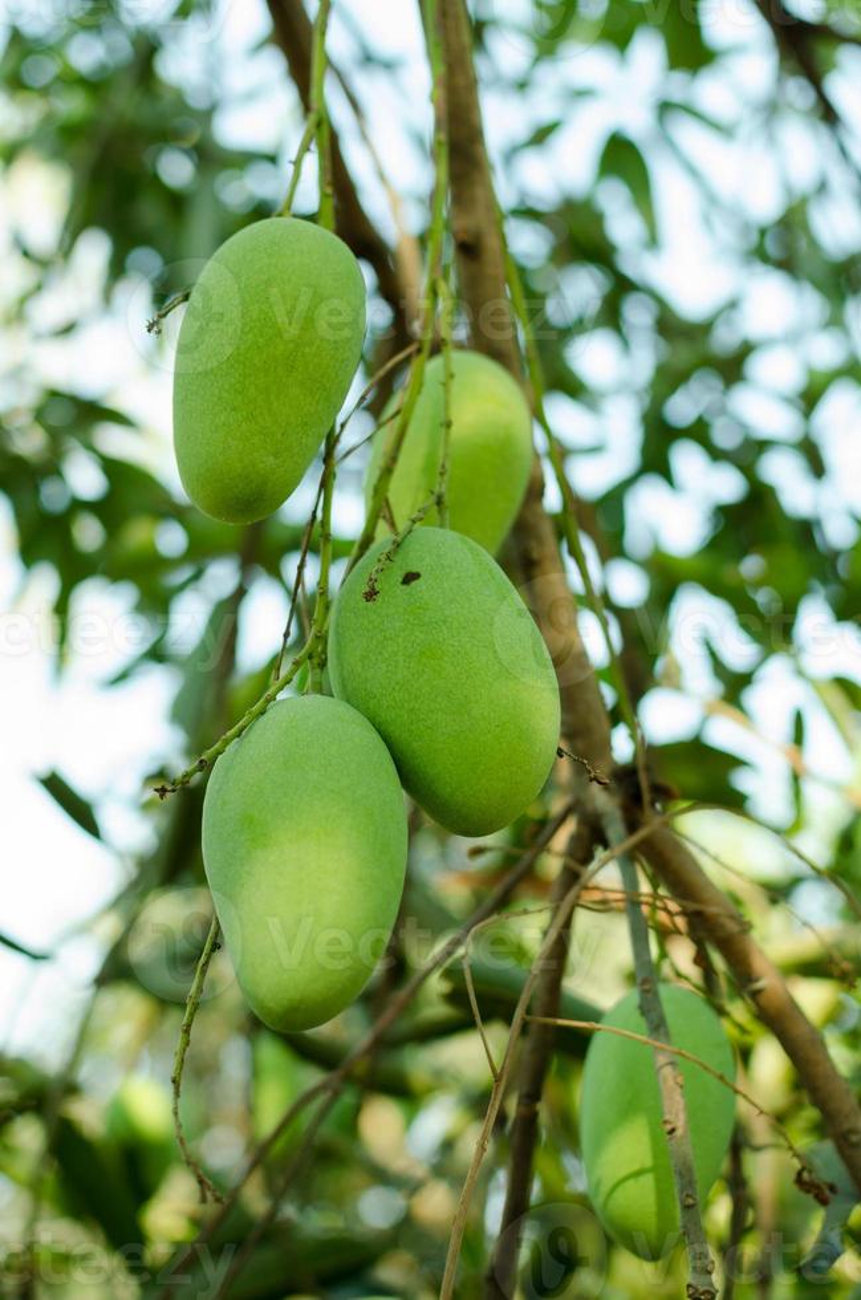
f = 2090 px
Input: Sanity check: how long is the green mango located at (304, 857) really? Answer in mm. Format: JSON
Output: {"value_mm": 105}
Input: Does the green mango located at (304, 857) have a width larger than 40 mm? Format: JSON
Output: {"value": true}
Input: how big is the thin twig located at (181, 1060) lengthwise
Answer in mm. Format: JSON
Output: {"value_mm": 90}
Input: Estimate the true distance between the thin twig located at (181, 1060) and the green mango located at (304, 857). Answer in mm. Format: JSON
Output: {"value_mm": 82}
